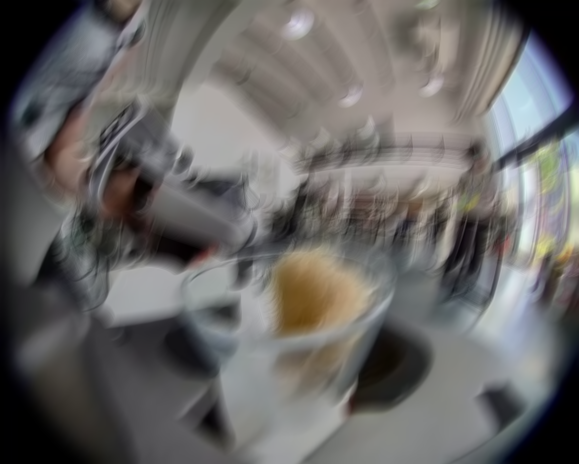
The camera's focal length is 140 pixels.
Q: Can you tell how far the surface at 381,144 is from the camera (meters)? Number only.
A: 4.46
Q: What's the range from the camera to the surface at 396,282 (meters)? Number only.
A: 1.17
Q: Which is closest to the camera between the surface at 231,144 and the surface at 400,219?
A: surface at 400,219
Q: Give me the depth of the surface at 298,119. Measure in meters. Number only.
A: 5.89
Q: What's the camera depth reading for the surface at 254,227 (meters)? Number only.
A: 1.77
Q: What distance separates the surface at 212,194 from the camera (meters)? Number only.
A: 1.33
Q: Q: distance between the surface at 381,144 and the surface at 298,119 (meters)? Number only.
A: 4.35
